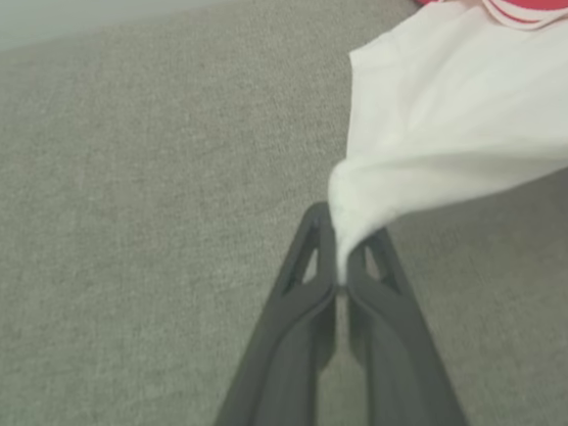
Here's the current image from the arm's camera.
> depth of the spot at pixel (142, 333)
~172 millimeters
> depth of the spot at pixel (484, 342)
~144 millimeters
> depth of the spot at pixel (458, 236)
~166 millimeters
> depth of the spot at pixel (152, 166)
~219 millimeters
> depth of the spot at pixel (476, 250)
~161 millimeters
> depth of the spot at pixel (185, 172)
~213 millimeters
